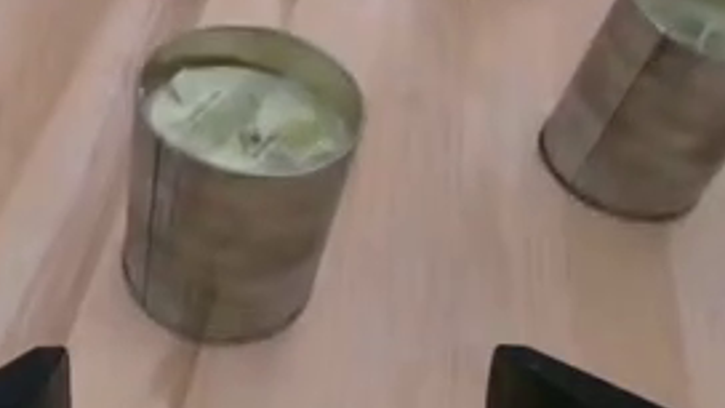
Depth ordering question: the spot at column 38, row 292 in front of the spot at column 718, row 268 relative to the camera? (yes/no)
yes
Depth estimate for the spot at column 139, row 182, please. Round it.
Around 28cm.
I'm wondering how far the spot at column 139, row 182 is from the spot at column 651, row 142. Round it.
My estimate is 22cm.
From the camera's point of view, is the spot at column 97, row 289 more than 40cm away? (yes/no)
no
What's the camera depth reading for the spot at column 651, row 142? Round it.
Roughly 39cm.
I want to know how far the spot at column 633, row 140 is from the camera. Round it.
I'd estimate 39cm.
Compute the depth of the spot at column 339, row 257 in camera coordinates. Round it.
Its depth is about 36cm.
